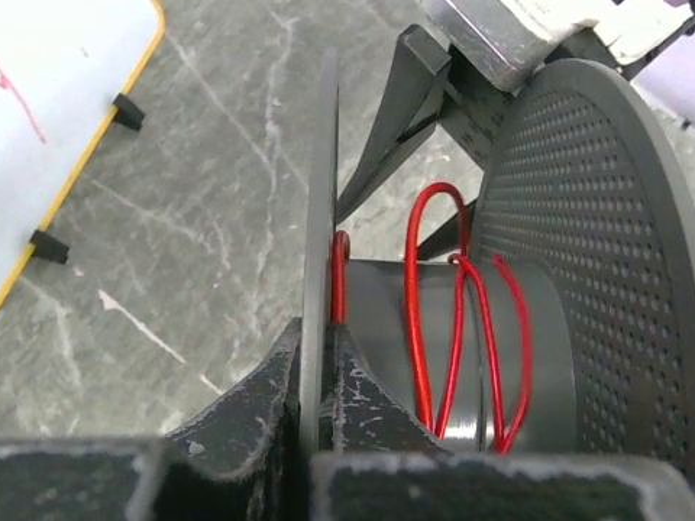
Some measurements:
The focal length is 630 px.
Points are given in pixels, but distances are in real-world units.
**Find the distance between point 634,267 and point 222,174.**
around 52.3 centimetres

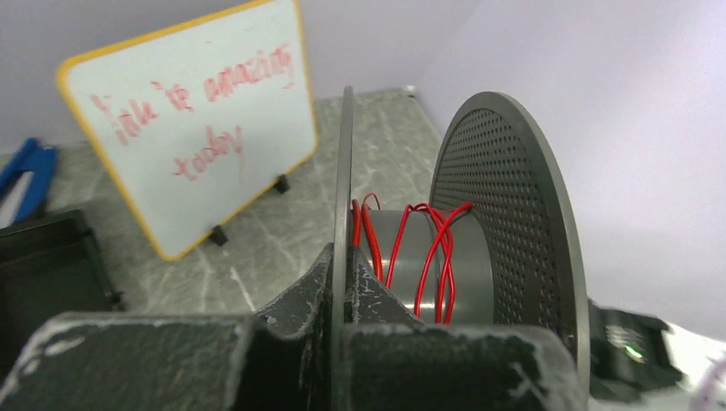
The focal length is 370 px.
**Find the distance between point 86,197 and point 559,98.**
around 86.5 centimetres

